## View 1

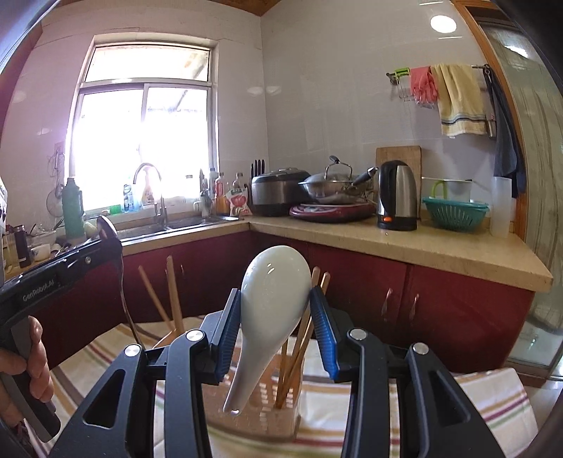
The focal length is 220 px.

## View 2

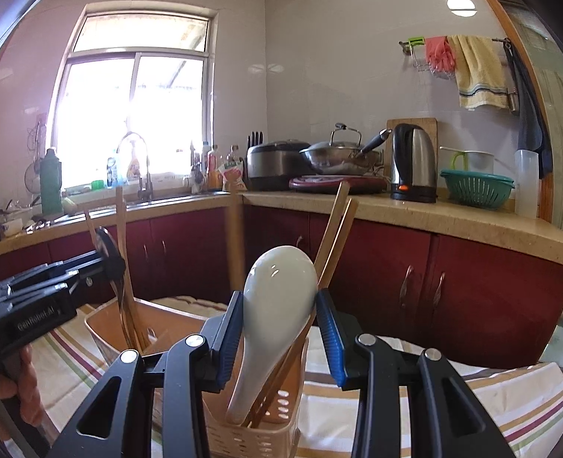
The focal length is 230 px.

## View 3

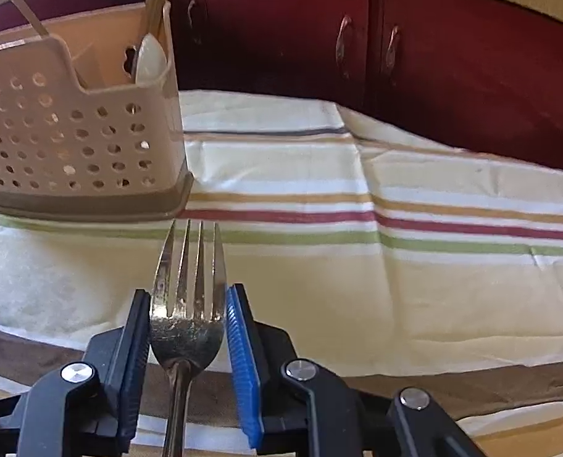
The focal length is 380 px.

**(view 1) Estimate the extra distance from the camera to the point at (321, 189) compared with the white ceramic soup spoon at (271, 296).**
76.3 centimetres.

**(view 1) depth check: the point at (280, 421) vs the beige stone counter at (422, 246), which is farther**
The beige stone counter at (422, 246).

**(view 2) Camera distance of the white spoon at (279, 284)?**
11.3 centimetres.

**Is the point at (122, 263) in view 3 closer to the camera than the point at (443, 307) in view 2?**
Yes.

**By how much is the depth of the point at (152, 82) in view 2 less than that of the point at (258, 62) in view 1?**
35.3 centimetres.

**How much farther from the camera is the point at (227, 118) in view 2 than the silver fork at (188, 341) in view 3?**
130.3 centimetres.

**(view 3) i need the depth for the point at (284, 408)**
7.6 centimetres.

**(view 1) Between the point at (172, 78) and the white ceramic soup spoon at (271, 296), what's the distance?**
179.1 centimetres.

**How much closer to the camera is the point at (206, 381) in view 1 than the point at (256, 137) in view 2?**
115.2 centimetres.

